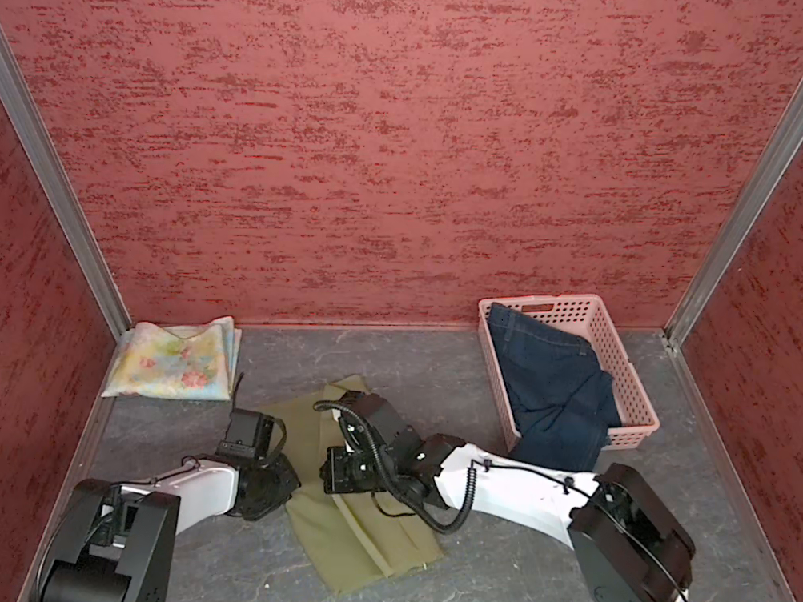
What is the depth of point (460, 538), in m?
0.940
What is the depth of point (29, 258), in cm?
94.4
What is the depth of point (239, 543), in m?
0.932
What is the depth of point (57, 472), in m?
1.029
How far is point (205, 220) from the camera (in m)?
1.066
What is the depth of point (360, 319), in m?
1.272
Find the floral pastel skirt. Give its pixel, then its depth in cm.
(183, 359), 114.7 cm
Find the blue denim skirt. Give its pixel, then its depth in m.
(531, 346), 1.174 m
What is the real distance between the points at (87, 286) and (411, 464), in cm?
81.1
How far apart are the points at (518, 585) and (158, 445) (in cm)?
66.5
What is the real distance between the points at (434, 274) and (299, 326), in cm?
31.8
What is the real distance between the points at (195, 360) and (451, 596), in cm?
65.3
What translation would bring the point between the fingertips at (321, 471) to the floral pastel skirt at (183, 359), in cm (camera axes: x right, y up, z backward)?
-29.5, 18.5, -24.3
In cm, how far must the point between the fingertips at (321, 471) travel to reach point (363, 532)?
11.6
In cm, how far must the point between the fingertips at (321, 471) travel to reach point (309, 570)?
15.4
